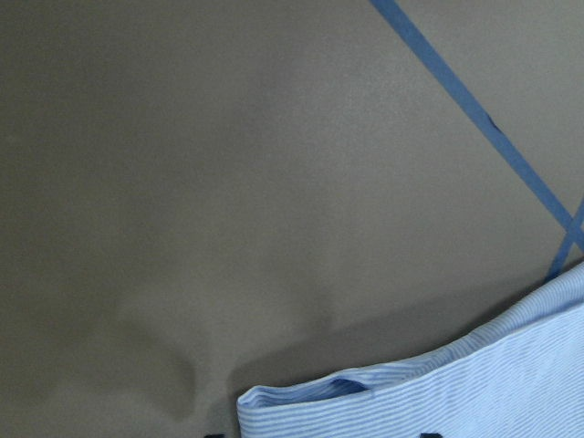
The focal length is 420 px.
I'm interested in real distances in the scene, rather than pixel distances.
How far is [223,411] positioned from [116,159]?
0.364 feet

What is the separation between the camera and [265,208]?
0.176 meters

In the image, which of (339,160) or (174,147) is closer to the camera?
(174,147)

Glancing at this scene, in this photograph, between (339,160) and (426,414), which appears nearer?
(339,160)

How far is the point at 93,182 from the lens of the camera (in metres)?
0.150

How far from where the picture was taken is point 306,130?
18.0 centimetres

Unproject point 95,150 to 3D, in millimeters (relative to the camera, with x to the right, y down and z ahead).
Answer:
(-69, -25, 149)

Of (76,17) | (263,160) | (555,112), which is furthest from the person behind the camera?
(555,112)

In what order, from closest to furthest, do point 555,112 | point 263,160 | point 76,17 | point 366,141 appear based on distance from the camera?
point 76,17 < point 263,160 < point 366,141 < point 555,112

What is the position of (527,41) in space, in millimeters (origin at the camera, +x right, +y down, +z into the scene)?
(128, -98, 230)

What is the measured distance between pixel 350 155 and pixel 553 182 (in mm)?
145

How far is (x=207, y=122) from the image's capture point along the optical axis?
163 millimetres

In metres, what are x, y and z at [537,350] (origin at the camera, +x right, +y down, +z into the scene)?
(0.146, 0.077, 0.252)

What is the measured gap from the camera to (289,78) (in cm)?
17.5

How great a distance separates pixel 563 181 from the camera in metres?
0.258

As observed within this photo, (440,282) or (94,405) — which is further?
(440,282)

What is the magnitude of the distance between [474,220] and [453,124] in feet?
0.174

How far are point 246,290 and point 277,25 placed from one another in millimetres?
109

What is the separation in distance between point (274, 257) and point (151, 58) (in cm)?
9.0

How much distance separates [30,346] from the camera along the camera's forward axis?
0.146 m

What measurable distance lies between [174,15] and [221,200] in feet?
0.230

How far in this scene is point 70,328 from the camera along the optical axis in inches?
5.95

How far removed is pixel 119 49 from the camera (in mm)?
149
